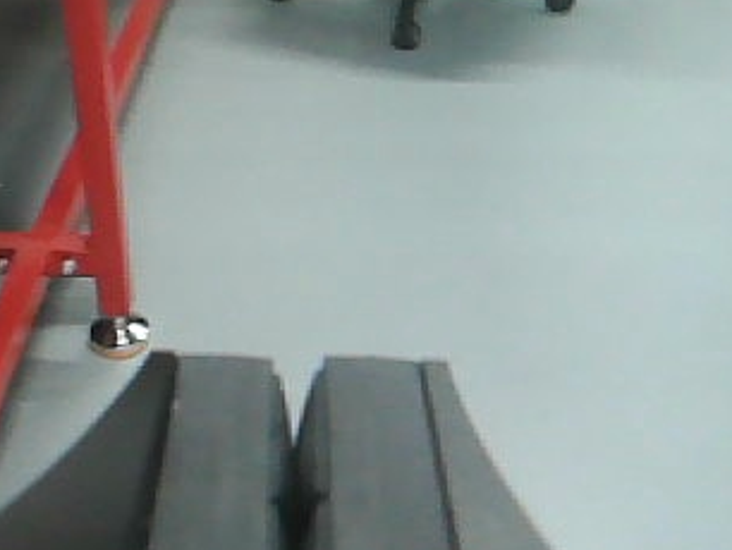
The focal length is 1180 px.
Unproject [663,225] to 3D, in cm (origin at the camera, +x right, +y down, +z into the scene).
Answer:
(43.1, -7.3, 176.5)

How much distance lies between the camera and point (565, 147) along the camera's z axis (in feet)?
6.382

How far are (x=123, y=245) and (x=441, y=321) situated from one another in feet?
1.390

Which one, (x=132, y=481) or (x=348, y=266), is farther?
(x=348, y=266)

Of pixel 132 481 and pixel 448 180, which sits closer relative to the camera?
pixel 132 481

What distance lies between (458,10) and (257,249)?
3.030ft

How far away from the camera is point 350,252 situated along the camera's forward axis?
167.5 cm

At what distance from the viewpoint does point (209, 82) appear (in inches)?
82.71

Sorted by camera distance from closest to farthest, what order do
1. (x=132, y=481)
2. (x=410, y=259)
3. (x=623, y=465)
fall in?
(x=132, y=481) < (x=623, y=465) < (x=410, y=259)

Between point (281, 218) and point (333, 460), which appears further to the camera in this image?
point (281, 218)

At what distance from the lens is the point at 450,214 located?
1767mm

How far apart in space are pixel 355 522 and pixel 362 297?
149.4 centimetres

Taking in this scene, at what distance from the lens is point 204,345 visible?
1.526 m

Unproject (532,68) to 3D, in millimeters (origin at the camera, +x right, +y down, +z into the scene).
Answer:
(304, -380, 2177)

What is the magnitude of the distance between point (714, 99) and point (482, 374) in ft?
2.882

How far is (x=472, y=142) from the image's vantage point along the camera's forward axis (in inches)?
76.47

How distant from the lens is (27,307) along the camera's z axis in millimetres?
1324

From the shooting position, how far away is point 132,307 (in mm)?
1555

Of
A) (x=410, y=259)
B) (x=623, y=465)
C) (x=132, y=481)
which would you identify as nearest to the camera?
(x=132, y=481)

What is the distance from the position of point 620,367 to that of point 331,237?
1.464ft

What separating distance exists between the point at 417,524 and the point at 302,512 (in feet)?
0.035

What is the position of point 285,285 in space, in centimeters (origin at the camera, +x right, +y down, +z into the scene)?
(-10.9, 1.5, 160.6)

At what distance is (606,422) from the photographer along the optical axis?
4.648 ft
